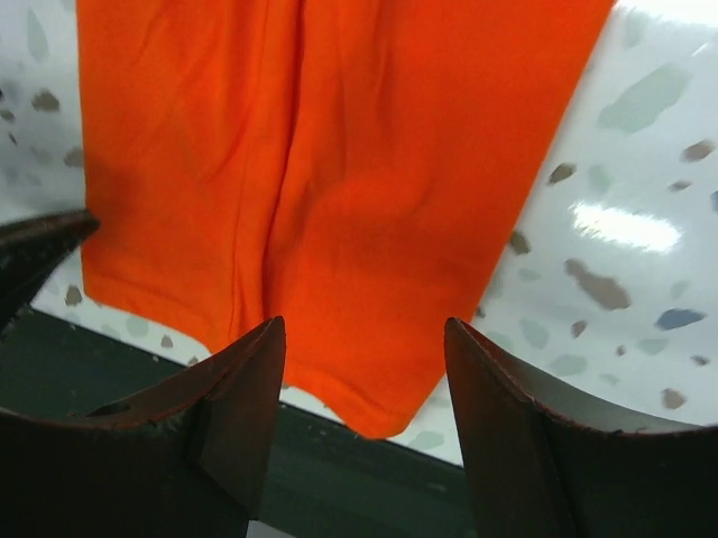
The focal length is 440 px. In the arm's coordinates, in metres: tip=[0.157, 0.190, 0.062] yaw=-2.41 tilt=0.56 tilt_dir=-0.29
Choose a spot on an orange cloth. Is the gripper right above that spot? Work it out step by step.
Orange cloth: at (320, 163)
Spot straight below the gripper: (405, 268)
Offset right in the image ≈ -0.037 m
Offset up in the image ≈ 0.045 m
Image right, in the arm's axes = (cos(yaw), sin(yaw)) = (cos(-2.41), sin(-2.41)) = (-0.744, -0.668)
Image up, in the arm's axes = (-sin(yaw), cos(yaw)) = (0.668, -0.744)
Move = offset right × image right + offset up × image up = -0.037 × (-0.744, -0.668) + 0.045 × (0.668, -0.744) = (0.058, -0.009) m
Target = tip + move = (0.157, 0.190) + (0.058, -0.009) = (0.215, 0.181) m
Length of the move = √(0.058² + (-0.009)²) = 0.059 m
Lined up (within 0.02 m)? 0.059 ≥ 0.02, so no
